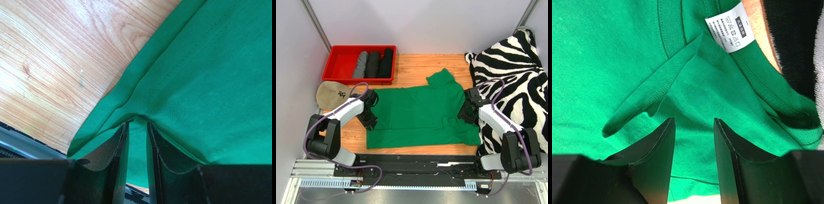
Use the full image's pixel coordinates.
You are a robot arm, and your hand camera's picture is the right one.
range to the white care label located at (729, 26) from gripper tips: 3.1 in
